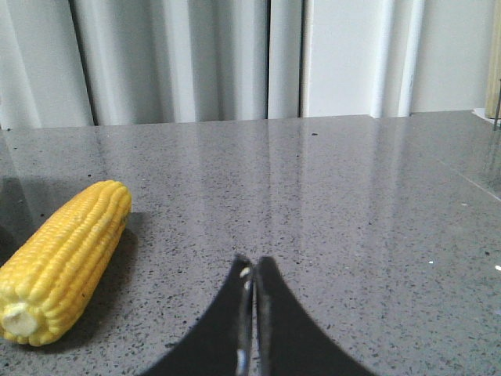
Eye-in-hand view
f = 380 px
For the fingertips to be even with the corn, the arm must advance 7.5 centimeters.
Compared with the fingertips, the corn sits off to the side by 10.7 centimeters to the left.
